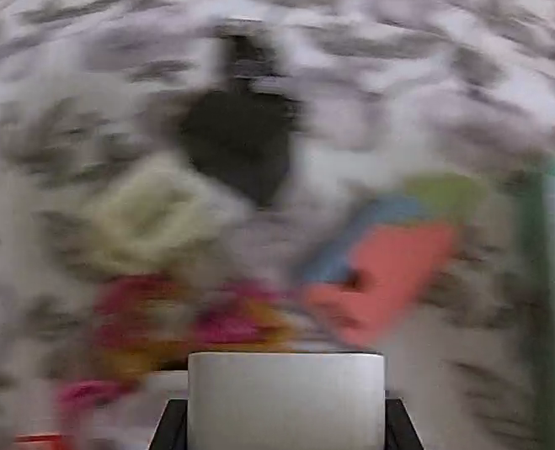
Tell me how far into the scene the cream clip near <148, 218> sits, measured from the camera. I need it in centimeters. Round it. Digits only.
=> 21
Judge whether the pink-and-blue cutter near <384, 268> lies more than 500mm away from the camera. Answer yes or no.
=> no
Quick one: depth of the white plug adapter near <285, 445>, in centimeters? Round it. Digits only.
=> 9
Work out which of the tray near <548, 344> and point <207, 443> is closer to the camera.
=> point <207, 443>
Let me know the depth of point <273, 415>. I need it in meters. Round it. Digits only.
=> 0.09
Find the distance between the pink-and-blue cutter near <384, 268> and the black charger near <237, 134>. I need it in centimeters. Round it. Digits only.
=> 8
